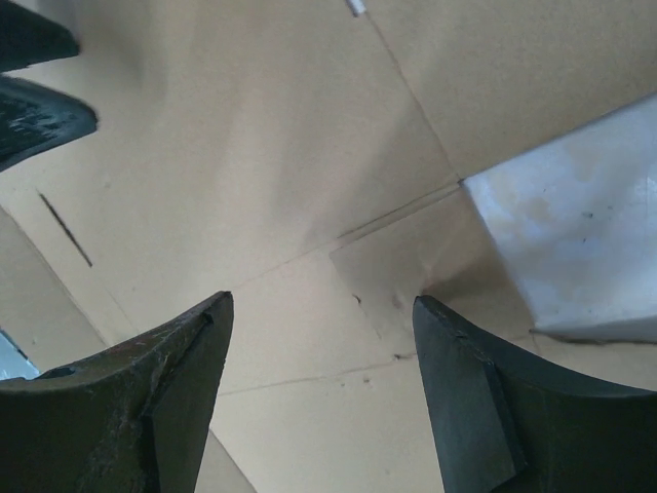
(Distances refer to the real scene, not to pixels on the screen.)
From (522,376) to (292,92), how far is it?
118 mm

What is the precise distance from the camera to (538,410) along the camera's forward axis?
62 mm

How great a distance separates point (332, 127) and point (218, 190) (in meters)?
0.070

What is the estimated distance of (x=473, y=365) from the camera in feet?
0.287

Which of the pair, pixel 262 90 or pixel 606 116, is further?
pixel 262 90

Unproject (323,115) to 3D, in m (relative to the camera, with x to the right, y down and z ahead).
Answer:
(-0.002, -0.047, 0.142)

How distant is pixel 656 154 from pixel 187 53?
16.2 cm

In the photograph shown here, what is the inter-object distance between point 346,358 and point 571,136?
5.18 inches

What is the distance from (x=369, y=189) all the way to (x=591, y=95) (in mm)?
71

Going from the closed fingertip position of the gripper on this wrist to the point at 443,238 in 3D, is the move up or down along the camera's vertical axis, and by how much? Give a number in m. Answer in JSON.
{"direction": "up", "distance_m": 0.024}

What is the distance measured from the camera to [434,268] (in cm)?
14.7

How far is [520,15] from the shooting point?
0.334 ft

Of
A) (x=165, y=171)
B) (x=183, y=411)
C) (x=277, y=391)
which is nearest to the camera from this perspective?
(x=183, y=411)

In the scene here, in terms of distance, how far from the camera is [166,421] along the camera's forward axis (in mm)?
88

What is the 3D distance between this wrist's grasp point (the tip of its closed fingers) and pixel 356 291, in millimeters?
27

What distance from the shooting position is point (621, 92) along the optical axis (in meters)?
0.099

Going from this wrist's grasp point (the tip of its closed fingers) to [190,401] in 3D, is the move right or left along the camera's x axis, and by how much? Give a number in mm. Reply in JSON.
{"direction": "left", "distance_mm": 32}

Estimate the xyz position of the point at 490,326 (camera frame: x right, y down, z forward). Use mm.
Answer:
(59, 28, 146)

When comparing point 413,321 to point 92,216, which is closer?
point 413,321

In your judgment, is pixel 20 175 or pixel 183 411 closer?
pixel 183 411

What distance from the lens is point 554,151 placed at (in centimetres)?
11.1

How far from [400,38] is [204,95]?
0.086m

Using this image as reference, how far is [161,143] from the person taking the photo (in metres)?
0.191

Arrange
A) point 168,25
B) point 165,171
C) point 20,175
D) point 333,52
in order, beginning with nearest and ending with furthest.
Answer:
1. point 333,52
2. point 168,25
3. point 165,171
4. point 20,175

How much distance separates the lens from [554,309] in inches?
5.16

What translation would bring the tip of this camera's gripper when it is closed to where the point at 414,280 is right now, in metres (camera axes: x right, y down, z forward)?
(0.036, -0.008, 0.005)

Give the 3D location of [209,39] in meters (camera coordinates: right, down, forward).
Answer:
(-0.045, -0.080, 0.152)
